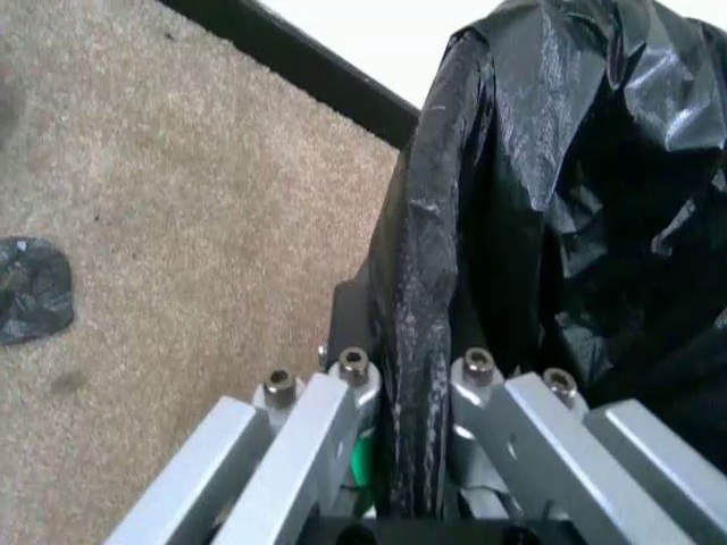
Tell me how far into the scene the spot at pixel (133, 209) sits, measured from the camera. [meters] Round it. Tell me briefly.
Measured from the camera, the spot at pixel (133, 209) is 0.31 meters away.

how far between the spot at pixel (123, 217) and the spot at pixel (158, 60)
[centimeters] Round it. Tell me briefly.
distance from the spot at pixel (123, 217) to the spot at pixel (158, 60) is roughly 14 centimeters

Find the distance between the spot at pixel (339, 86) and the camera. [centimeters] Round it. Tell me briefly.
The range from the camera to the spot at pixel (339, 86) is 44 centimeters.

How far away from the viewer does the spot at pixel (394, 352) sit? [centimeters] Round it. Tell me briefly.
The range from the camera to the spot at pixel (394, 352) is 9 centimeters.

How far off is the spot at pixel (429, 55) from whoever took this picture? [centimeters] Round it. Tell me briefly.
Seen from the camera, the spot at pixel (429, 55) lies at a depth of 40 centimeters.

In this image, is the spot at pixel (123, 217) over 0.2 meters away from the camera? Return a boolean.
True

